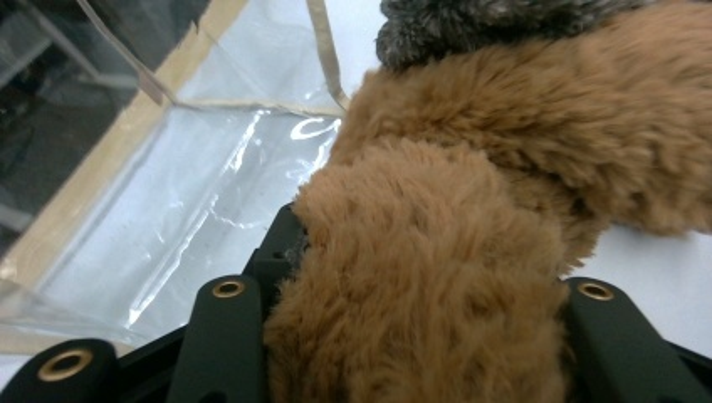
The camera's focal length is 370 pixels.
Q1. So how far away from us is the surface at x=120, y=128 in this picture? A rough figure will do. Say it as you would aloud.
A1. Three hundred seventy-five millimetres

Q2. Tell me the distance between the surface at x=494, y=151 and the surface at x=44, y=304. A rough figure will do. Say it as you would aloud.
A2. Three hundred forty-nine millimetres

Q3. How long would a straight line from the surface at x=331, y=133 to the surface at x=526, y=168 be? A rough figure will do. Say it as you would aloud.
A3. Two hundred fourteen millimetres

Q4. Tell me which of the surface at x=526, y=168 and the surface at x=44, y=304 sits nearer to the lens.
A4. The surface at x=526, y=168

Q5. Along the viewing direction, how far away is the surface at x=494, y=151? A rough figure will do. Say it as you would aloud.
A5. One hundred five millimetres

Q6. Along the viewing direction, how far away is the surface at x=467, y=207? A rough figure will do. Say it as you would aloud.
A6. Eighty-three millimetres

